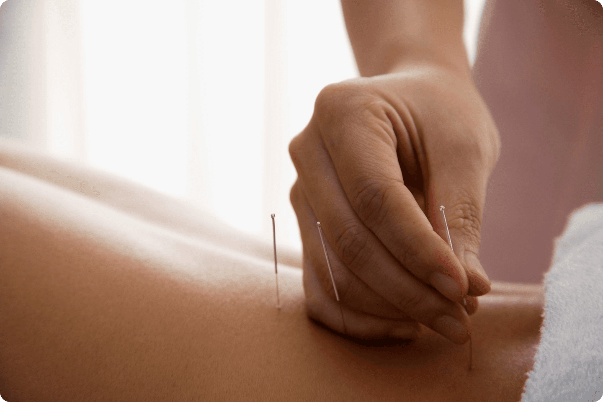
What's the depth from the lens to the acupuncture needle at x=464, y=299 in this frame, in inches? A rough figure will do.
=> Depth: 8 in.
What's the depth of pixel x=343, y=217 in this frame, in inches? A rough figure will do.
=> Depth: 8 in.
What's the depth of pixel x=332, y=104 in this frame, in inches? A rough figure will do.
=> Depth: 9 in.
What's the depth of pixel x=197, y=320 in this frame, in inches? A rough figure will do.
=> Depth: 8 in.
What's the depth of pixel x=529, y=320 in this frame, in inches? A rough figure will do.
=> Depth: 9 in.
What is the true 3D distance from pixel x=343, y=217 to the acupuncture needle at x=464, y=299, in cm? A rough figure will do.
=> Around 6 cm.
